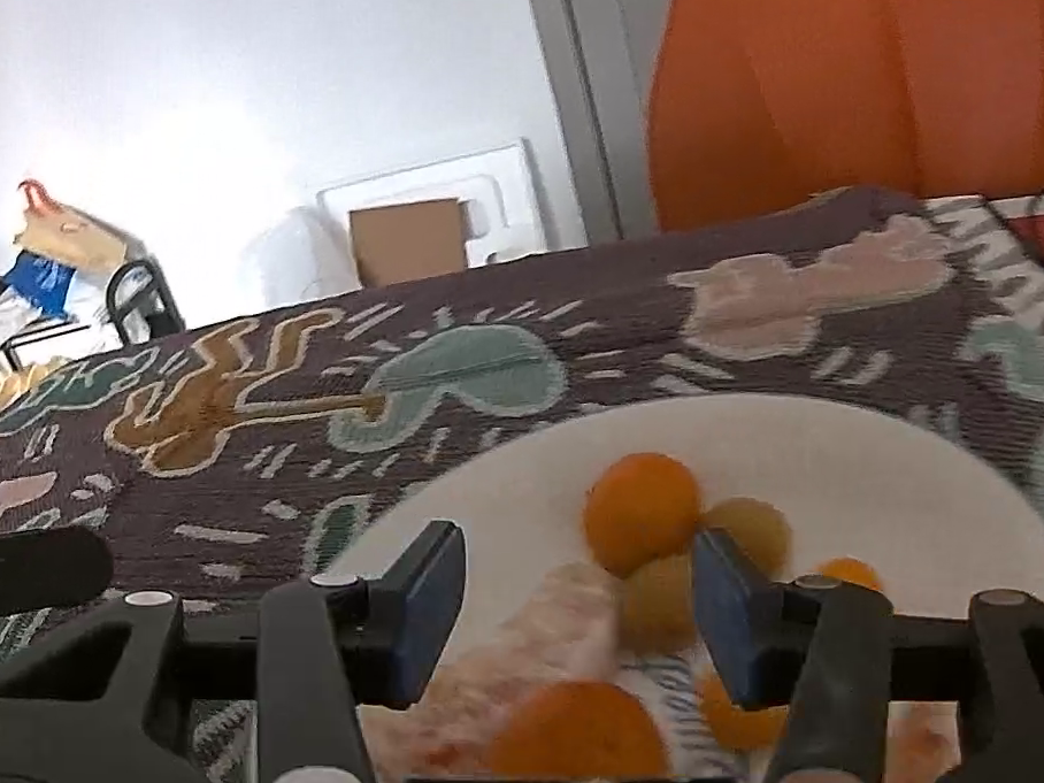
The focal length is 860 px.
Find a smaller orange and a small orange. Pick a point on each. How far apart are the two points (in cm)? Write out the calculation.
Smaller orange: pixel (742, 737), depth ≈ 18.9 cm
Small orange: pixel (646, 499), depth ≈ 24.5 cm
Difference across the image ≈ 5.3 cm
Depth difference = 24.5 - 18.9 = 5.6 cm
Distance = sqrt(difference across the image^2 + depth difference^2) = sqrt(5.3^2 + 5.6^2) = 7.7 cm
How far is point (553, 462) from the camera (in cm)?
27.7
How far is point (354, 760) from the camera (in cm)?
6.0
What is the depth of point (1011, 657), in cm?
7.2
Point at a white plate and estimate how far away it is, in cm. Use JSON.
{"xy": [864, 483], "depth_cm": 23.8}
